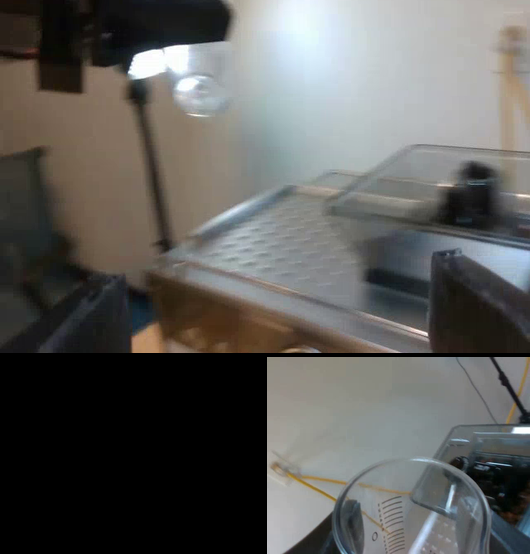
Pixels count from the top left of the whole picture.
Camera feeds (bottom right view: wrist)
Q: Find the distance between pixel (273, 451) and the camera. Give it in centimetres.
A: Estimated at 85.4 cm.
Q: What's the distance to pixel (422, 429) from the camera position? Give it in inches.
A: I'd say 44.4 in.
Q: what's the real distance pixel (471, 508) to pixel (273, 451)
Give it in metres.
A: About 0.886 m, straight-line.
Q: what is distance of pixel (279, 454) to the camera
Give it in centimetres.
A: It's roughly 86.3 cm from the lens.
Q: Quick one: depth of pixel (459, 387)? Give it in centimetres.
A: I'd estimate 118.8 cm.
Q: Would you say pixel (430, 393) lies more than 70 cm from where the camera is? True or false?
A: True
